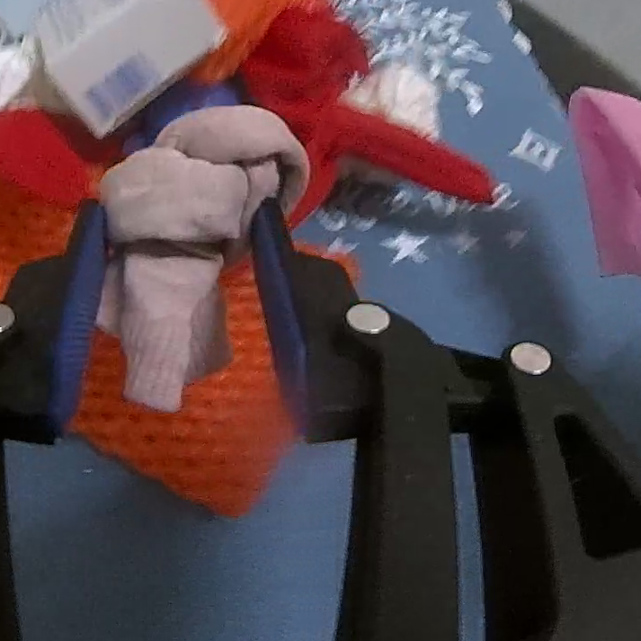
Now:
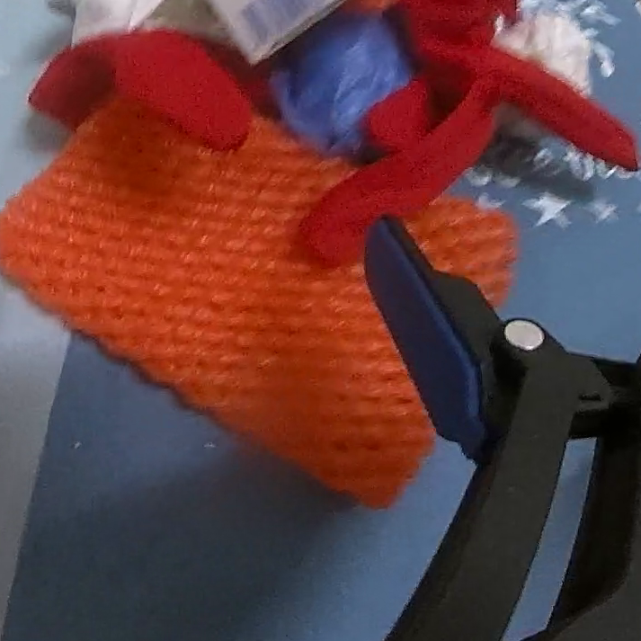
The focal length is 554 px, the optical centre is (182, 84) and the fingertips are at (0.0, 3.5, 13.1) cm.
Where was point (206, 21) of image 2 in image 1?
[61, 100]
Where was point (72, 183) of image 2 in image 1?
out of view
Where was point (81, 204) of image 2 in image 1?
out of view
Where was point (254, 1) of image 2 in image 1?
[95, 84]
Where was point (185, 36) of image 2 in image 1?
[44, 114]
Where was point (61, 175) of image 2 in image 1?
out of view
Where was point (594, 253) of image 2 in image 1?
[454, 284]
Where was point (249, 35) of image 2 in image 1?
[94, 113]
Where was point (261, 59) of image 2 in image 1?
[107, 133]
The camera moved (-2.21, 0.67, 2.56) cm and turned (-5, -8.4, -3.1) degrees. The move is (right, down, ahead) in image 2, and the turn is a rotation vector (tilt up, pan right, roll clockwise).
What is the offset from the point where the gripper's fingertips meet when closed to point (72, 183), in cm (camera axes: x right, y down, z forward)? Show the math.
Same point in image 1: out of view, so can't triangulate
Depth by eye ≈ 17.9 cm
Right of the camera ≈ -3.7 cm
Down from the camera ≈ 3.3 cm
Offset = (right, down, depth) - fingertips = (-3.7, 3.3, 17.9) - (0.0, 3.5, 13.1) = (-3.7, -0.2, 4.8) cm
Between the fingers? no
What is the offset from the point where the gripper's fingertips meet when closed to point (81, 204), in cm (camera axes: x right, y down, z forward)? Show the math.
Same point in image 1: out of view, so can't triangulate
Depth by eye ≈ 17.5 cm
Right of the camera ≈ -3.3 cm
Down from the camera ≈ 3.9 cm
Offset = (right, down, depth) - fingertips = (-3.3, 3.9, 17.5) - (0.0, 3.5, 13.1) = (-3.3, 0.4, 4.4) cm
Between the fingers? no
